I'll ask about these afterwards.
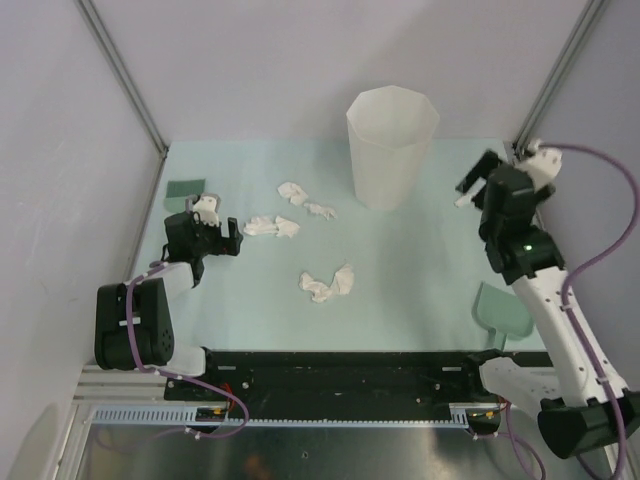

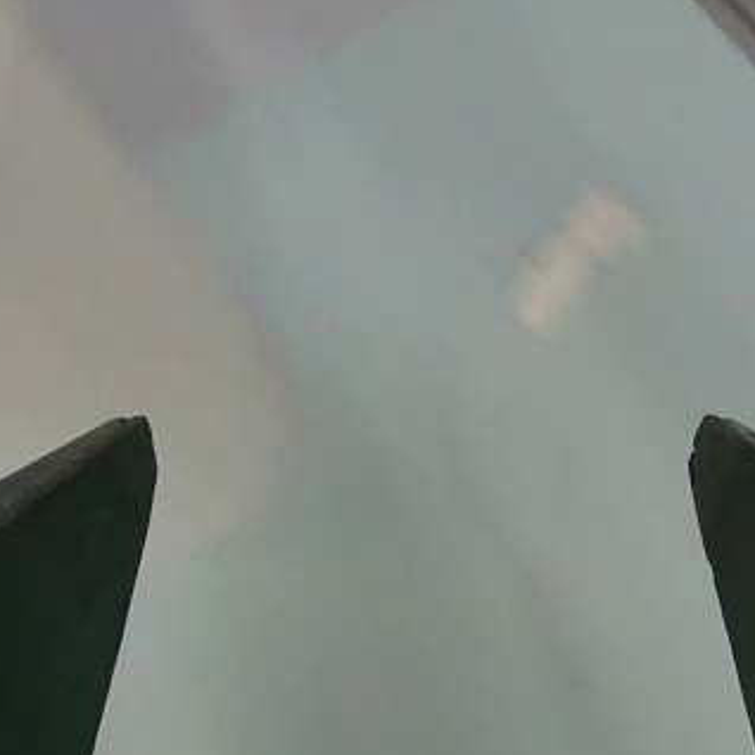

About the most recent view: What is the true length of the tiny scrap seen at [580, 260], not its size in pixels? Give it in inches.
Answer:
approx. 3 inches
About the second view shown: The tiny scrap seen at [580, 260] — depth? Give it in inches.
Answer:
approx. 20 inches
